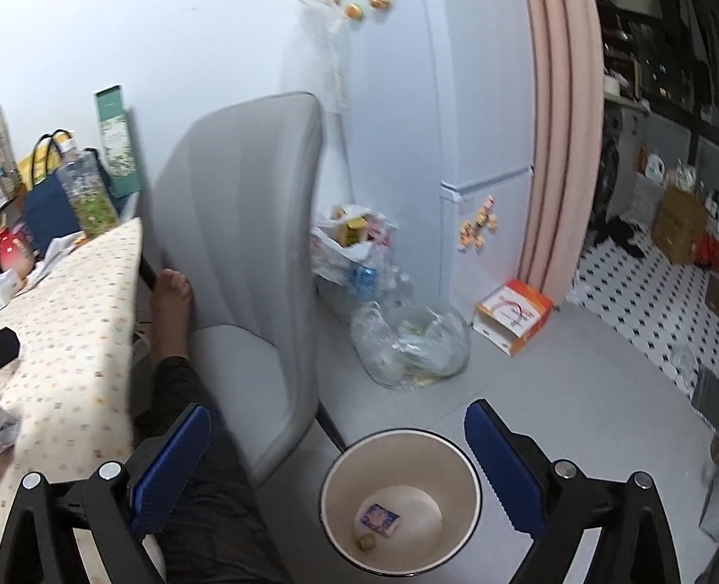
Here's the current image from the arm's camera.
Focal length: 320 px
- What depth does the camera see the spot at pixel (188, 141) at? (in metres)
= 0.548
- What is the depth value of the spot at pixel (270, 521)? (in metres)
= 0.696
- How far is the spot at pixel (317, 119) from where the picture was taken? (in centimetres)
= 37.6
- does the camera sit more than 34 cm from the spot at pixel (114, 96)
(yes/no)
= Yes
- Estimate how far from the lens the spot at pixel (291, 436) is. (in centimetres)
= 49.0
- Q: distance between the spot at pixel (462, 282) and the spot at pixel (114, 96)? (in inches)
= 48.3
